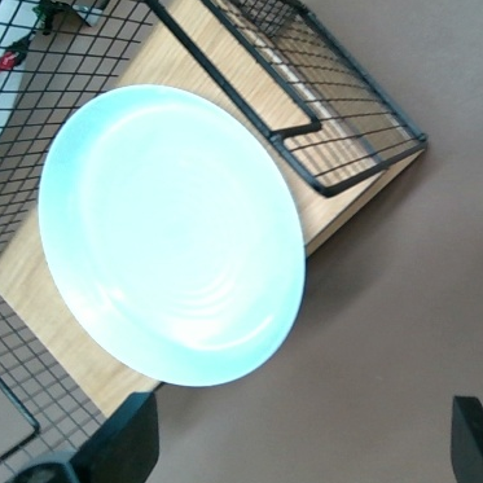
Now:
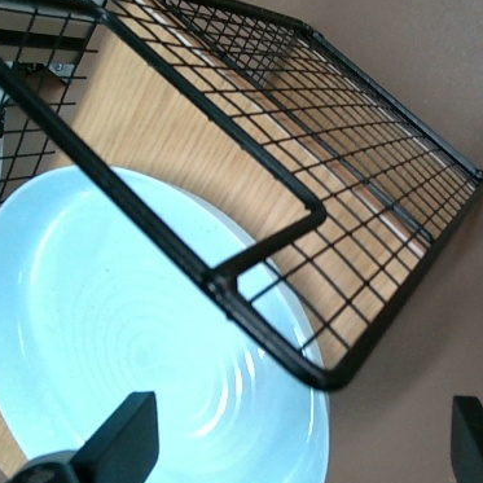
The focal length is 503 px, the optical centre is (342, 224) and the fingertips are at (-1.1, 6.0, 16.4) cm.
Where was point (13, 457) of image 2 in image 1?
[42, 316]
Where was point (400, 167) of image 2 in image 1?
[366, 116]
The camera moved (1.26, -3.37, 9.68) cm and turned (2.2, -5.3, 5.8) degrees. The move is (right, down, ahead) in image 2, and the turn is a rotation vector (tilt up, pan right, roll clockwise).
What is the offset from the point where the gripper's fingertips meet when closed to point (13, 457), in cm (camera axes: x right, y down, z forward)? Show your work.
Match in image 1: (42, 316)
Lens distortion: small
Corrected for the turn = (42, 316) rotated by (-2.2, 5.3, -5.8) degrees = (111, 358)
Shift in y = 358 − 457 = -99 px
Pixels from centre = 358 − 224 = 134 px
Depth = (focal length × move down − pixels from centre × move ahead) / shift = (503 × (-3.37) − 134 × 9.68) / (-99) = (-1695.11 − 1297.12) / (-99) = -2992.23 / (-99) = 30.2 cm
Right of the camera ≈ -20.0 cm
Down from the camera ≈ 14.2 cm
From the fingertips = (right, down, depth) − fingertips = (-20.0, 14.2, 30.2) − (-1.1, 6.0, 16.4) = (-18.9, 8.2, 13.8) cm
Would closing now pinch that exact spot? no
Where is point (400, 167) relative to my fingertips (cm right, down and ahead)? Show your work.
Match in image 1: (366, 116)
Lens distortion: small
Corrected for the turn = (366, 116) rotated by (-2.2, 5.3, -5.8) degrees = (402, 131)
Shift in y = 131 − 167 = -36 px
Pixels from centre = 131 − 224 = -93 px
Depth = (focal length × move down − pixels from centre × move ahead) / shift = (503 × (-3.37) − (-93) × 9.68) / (-36) = (-1695.11 − (-900.24)) / (-36) = -794.87 / (-36) = 22.1 cm
Right of the camera = (x − centre x) × depth / focal length = (400 − 342) × 22.1 / 503 = 2.5 cm
Down from the camera = (y − centre y) × depth / focal length = (167 − 224) × 22.1 / 503 = -2.5 cm
From the fingertips = (right, down, depth) − fingertips = (2.5, -2.5, 22.1) − (-1.1, 6.0, 16.4) = (3.6, -8.5, 5.7) cm
Would closing now pinch that exact spot? no
